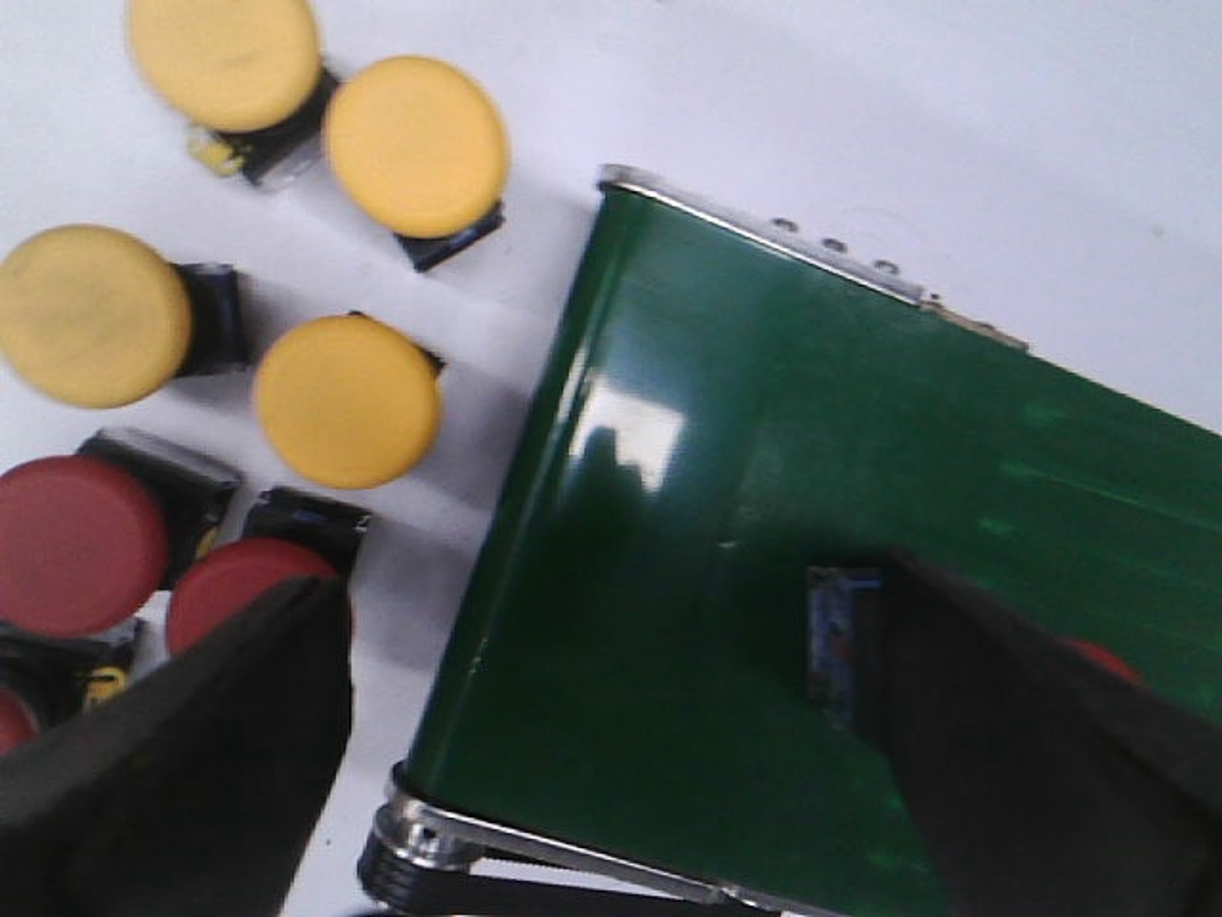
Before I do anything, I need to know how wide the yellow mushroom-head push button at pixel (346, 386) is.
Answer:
3.8cm
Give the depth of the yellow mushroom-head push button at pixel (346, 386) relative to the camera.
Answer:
20.2cm
